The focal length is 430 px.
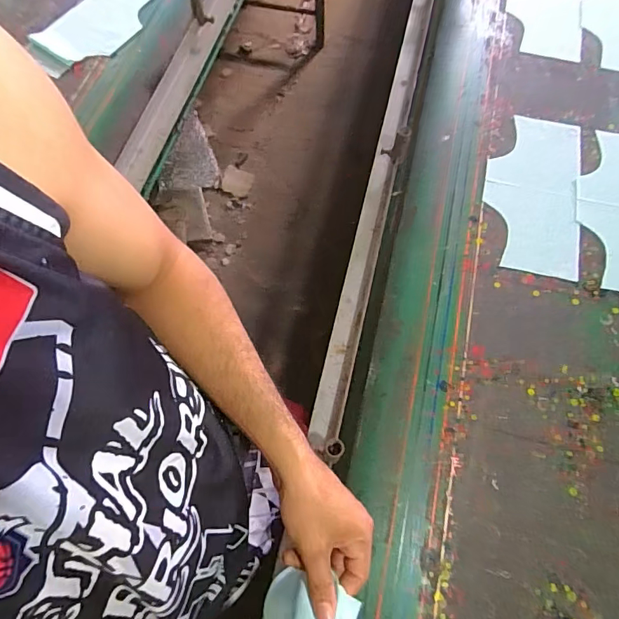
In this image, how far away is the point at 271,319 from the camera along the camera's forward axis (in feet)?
5.126

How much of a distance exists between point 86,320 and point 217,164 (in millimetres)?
1676

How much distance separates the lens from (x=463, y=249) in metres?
0.678

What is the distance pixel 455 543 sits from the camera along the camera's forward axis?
1.686 feet

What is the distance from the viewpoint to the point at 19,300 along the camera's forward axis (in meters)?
0.192

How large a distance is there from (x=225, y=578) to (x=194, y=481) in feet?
0.527

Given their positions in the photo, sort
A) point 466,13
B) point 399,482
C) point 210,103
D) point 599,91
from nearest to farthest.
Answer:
1. point 399,482
2. point 599,91
3. point 466,13
4. point 210,103

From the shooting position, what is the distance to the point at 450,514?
0.526 m

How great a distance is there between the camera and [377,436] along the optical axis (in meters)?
0.572

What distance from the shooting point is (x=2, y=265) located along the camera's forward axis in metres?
0.184

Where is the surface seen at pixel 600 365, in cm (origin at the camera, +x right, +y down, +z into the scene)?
(40.5, 7.7, 60.3)

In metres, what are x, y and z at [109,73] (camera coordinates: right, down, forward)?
(-0.373, -0.441, 0.809)

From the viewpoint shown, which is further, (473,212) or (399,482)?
(473,212)

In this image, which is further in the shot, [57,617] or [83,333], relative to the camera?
[57,617]

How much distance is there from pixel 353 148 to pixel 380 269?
1.297 meters

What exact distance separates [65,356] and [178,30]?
0.847 metres

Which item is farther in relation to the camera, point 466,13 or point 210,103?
point 210,103

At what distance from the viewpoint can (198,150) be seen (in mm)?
1779

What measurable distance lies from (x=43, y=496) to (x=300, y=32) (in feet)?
7.878

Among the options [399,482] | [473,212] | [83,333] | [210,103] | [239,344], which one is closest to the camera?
[83,333]

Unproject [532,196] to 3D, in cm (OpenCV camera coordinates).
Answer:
(36.5, -18.6, 71.1)

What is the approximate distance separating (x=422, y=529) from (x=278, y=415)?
25.9cm

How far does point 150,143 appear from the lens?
2.483ft
